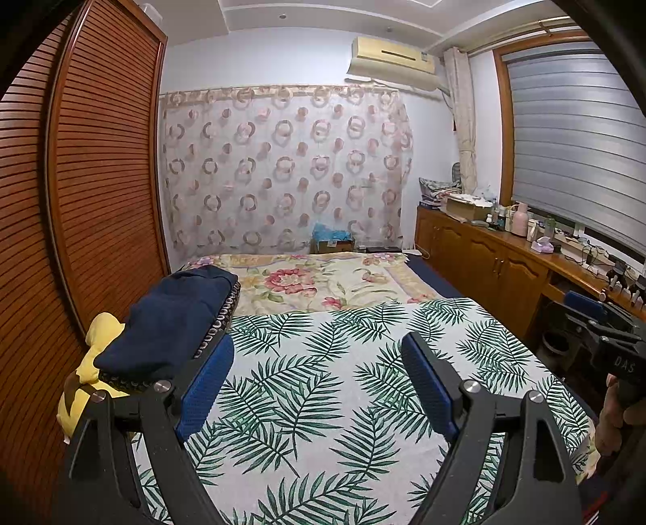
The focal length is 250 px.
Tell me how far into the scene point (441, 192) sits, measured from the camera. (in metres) About 1.8 m from the camera.
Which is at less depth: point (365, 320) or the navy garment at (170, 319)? The navy garment at (170, 319) is nearer the lens.
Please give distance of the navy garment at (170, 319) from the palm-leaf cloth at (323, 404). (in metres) It's about 0.2 m.
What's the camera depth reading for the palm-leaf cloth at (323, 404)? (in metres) I'd say 0.3 m.
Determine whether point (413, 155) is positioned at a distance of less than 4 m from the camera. Yes
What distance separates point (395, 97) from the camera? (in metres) About 1.7 m from the camera.
